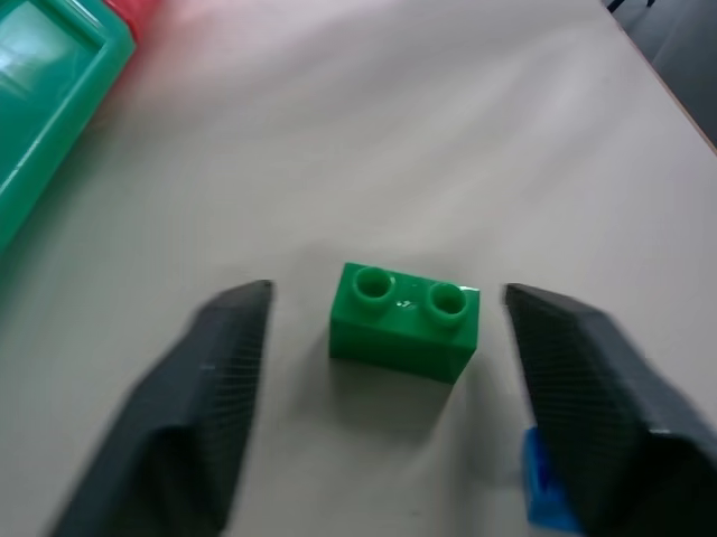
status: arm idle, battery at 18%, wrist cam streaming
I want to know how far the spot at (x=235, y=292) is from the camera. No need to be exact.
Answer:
About 10 centimeters.
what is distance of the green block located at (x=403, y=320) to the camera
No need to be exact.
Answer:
About 10 centimeters.
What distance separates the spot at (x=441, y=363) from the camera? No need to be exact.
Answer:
About 10 centimeters.
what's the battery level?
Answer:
The battery is at 18%.
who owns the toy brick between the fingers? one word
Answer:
Unknown
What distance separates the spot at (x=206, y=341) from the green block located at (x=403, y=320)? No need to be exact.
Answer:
About 4 centimeters.
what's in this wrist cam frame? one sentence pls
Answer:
A green toy brick with two studs sits on a pale tabletop between two dark gripper fingers, with a green tray at the upper left and part of a blue object at the lower right.
